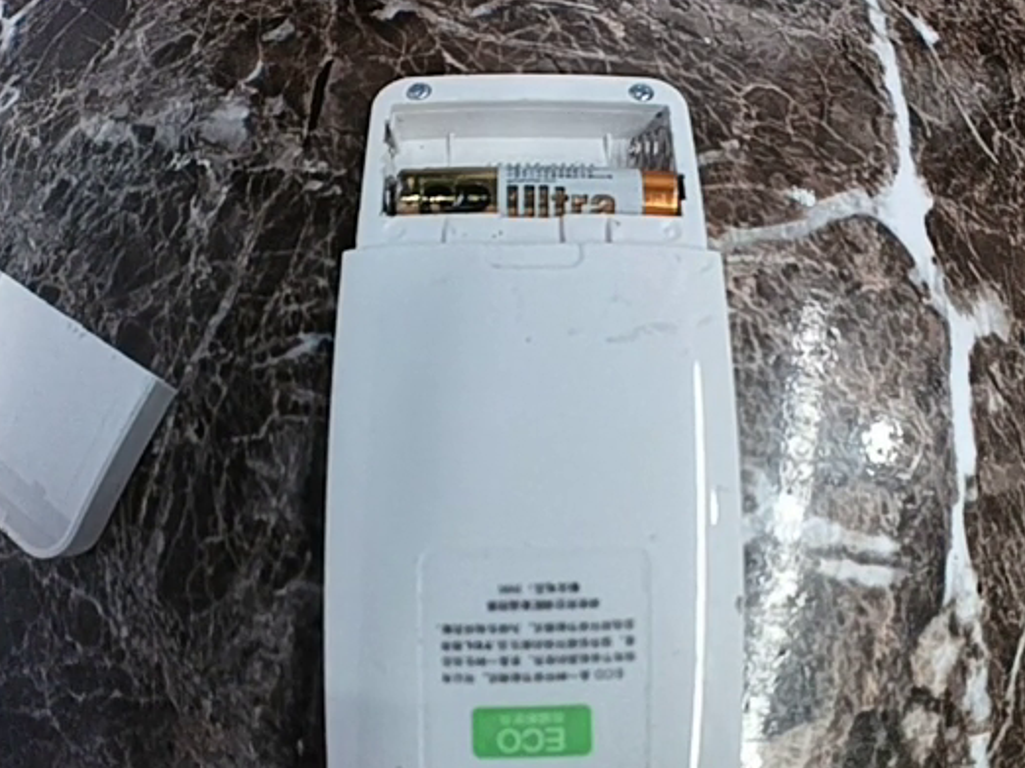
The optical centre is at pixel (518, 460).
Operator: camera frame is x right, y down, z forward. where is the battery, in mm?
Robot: (0, -39, 93)
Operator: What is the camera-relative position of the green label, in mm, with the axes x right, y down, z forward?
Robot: (-1, 33, 78)
